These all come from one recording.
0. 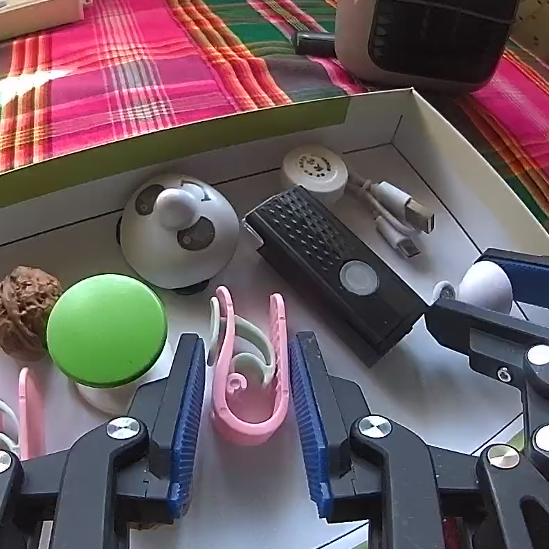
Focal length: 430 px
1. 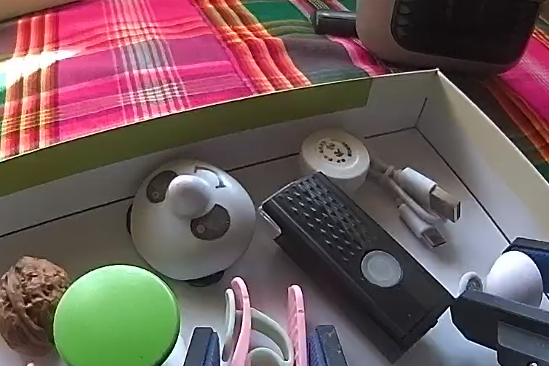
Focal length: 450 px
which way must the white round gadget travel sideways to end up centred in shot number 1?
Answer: right
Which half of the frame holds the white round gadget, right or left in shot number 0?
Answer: left
